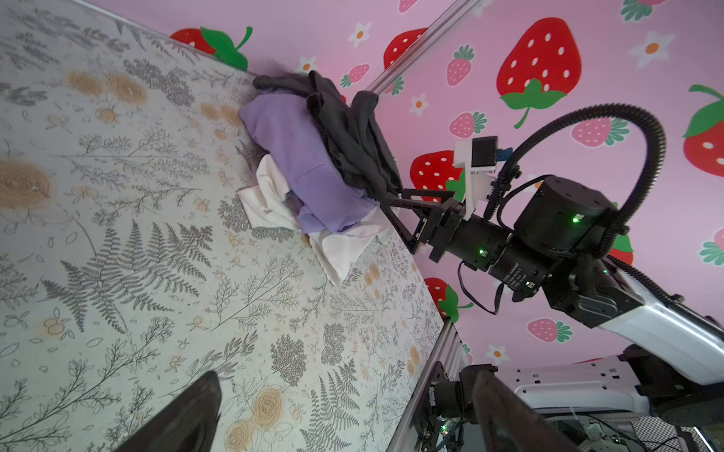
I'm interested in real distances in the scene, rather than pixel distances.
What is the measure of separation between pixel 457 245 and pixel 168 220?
1.132 ft

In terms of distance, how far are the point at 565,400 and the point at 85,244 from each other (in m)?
0.661

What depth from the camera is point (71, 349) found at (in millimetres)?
197

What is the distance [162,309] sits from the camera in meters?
0.256

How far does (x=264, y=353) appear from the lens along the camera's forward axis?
322 millimetres

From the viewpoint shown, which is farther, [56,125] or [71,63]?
[71,63]

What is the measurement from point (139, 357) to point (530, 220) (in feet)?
1.317

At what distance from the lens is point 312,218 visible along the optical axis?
0.432m

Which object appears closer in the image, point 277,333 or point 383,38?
point 277,333

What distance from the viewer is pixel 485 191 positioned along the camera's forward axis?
1.024 feet

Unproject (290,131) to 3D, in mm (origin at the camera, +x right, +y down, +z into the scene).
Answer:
(-122, -148, 436)

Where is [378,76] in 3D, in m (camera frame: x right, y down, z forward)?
(0.046, -0.421, 0.802)

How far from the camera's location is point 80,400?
18.9cm

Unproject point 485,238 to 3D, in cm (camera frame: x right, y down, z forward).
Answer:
(14.0, 1.4, 30.4)

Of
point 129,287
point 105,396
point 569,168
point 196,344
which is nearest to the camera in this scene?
point 105,396

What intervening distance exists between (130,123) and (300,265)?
0.929 ft

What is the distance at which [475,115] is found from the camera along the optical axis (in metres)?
0.734

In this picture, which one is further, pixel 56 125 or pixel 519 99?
pixel 519 99

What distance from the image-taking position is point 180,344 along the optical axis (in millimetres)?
256

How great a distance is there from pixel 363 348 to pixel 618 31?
32.09 inches

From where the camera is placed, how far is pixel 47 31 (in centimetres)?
28.1

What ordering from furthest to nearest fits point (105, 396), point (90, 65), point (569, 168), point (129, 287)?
point (569, 168) > point (90, 65) > point (129, 287) > point (105, 396)

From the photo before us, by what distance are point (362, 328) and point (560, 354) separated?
1.963 feet
